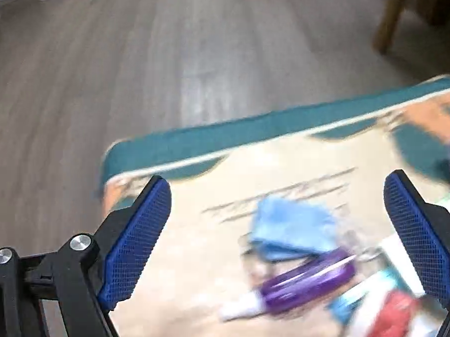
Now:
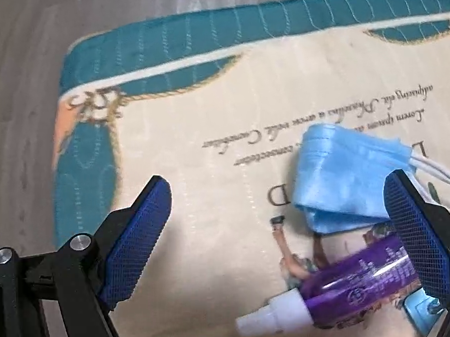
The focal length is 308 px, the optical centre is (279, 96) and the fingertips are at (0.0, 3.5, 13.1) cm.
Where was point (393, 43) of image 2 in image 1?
[330, 140]
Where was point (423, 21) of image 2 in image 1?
[354, 121]
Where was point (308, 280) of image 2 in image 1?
[261, 284]
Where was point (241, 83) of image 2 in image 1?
[225, 174]
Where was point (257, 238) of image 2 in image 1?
[231, 264]
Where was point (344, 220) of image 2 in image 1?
[282, 251]
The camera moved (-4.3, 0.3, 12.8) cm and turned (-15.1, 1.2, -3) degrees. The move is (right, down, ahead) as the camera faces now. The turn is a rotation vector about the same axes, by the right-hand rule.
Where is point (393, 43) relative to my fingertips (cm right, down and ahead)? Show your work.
Same point in image 1: (330, 140)
Lens distortion: too large to triangulate
Estimated depth ≈ 23.2 cm
Right of the camera ≈ 9.1 cm
Down from the camera ≈ -4.2 cm
Offset = (right, down, depth) - fingertips = (9.1, -4.2, 23.2) - (0.0, 3.5, 13.1) = (9.1, -7.7, 10.1) cm
Is that point where the fingertips would close? no
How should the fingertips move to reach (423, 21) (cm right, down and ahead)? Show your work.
Same point in image 1: (354, 121)
Lens distortion: too large to triangulate
Estimated depth ≈ 24.5 cm
Right of the camera ≈ 12.7 cm
Down from the camera ≈ -6.6 cm
Offset = (right, down, depth) - fingertips = (12.7, -6.6, 24.5) - (0.0, 3.5, 13.1) = (12.7, -10.1, 11.4) cm
Is that point where the fingertips would close? no
